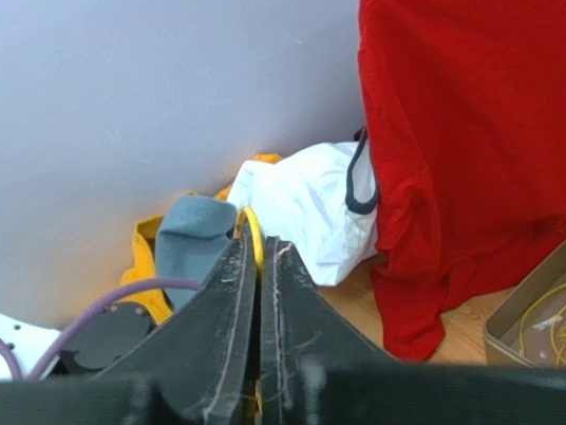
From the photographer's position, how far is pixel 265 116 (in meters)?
1.03

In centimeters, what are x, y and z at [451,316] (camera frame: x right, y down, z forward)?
(20.2, 12.4, 83.8)

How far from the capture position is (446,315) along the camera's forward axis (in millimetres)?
840

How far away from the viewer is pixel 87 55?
0.83 meters

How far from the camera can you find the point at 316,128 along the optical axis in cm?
109.5

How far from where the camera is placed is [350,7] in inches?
40.57

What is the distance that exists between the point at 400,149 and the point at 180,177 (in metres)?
0.42

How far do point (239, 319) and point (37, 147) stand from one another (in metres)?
0.81

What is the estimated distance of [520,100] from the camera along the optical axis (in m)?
0.67

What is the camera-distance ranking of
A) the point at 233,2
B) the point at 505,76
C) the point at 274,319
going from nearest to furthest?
the point at 274,319, the point at 505,76, the point at 233,2

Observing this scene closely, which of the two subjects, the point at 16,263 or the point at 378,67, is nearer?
the point at 378,67

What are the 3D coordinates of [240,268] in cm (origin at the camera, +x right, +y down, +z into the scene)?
(-0.7, 0.9, 11.7)

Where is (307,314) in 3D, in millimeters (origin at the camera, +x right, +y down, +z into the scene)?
(3, 14, 95)

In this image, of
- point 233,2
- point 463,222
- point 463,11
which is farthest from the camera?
point 233,2

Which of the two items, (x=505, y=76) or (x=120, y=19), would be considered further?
(x=120, y=19)

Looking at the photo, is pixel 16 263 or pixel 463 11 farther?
pixel 16 263

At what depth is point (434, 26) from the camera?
1.967 feet

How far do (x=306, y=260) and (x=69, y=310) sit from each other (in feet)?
1.17

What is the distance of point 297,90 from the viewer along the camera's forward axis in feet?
3.41

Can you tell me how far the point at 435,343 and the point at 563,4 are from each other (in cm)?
39.8

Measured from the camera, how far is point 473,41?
24.34 inches

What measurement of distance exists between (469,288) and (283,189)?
27.9 centimetres

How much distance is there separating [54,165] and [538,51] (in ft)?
1.93
